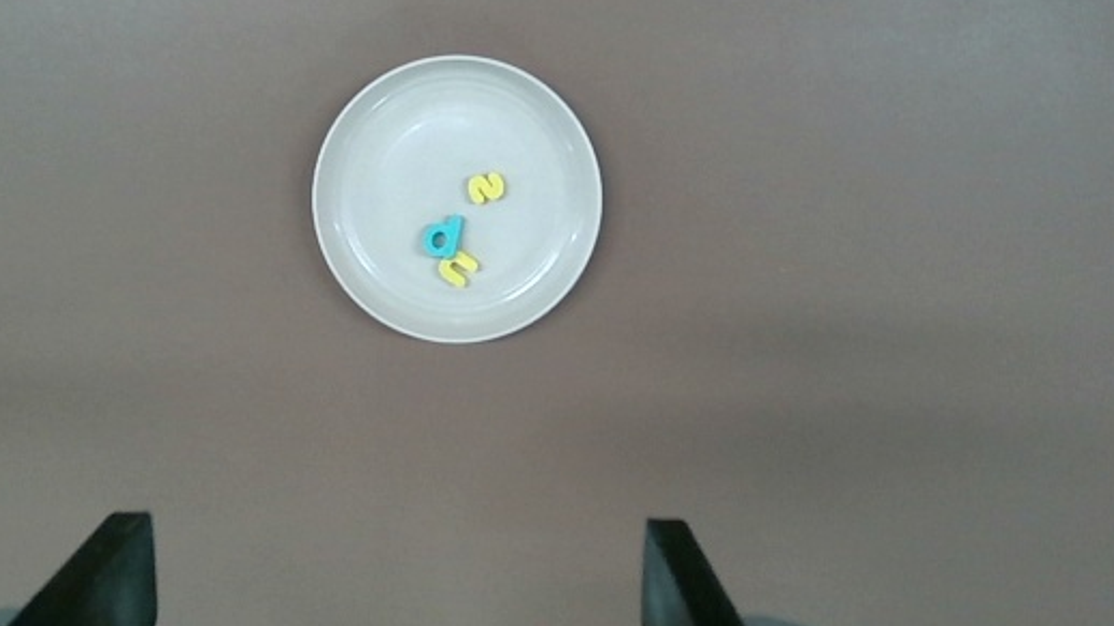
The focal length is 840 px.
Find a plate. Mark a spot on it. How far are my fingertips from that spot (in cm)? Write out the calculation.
Where the fingertips would meet: at (406, 536), depth ≈ 16.4 cm
Plate: at (444, 121), depth ≈ 58.0 cm
Forward = object depth - fingertip depth = 58.0 - 16.4 = 41.6 cm
Right of the fingertips ≈ -0.1 cm
Down from the fingertips ≈ -13.8 cm
Total distance = √(forward² + right² + down²) = √(41.6² + (-0.1)² + (-13.8)²) = 43.8 cm
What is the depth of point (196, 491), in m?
0.635
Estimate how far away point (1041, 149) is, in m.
0.576
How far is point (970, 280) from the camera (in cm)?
59.1
